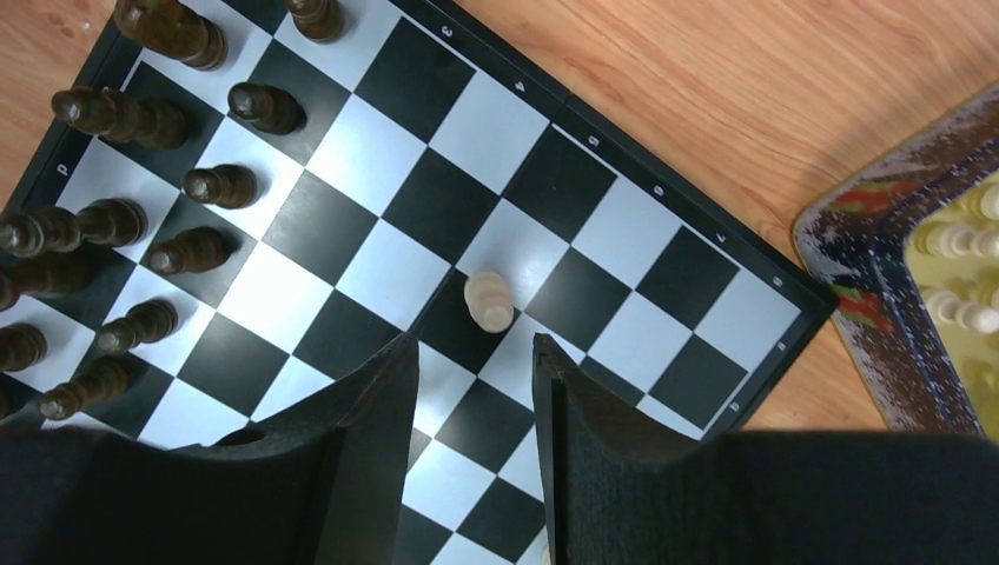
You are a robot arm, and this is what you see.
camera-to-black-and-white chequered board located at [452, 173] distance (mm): 185
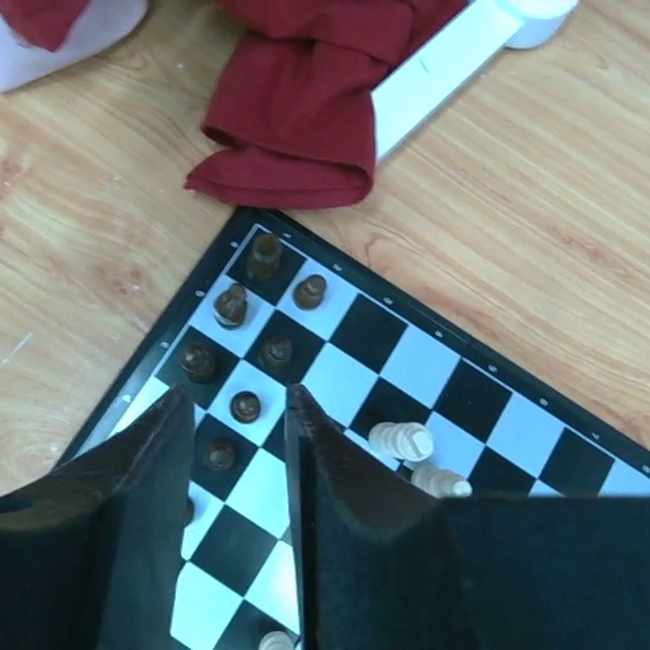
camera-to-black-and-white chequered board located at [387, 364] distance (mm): 299
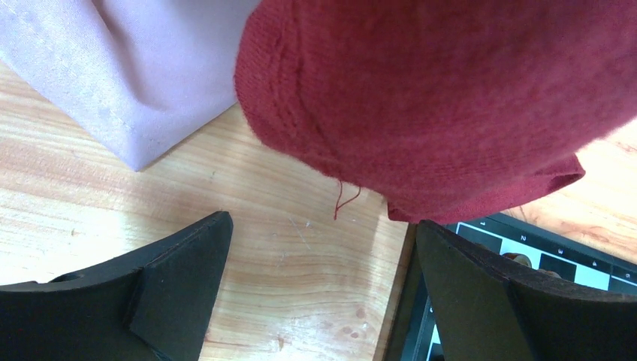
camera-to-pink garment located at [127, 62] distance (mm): 125
